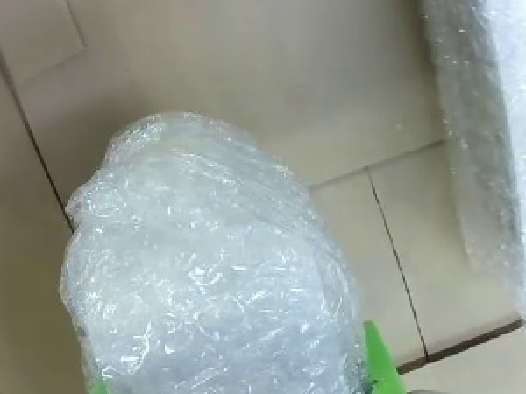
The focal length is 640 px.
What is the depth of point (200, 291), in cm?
11.6
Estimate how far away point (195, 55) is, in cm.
24.2
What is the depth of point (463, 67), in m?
0.189
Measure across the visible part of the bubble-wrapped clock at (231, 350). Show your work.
Actual size ≈ 5.5 cm
Edges: (109, 391), (359, 308)
Apparent size = √((359 − 109)² + (391 − 308)²) = 263 px
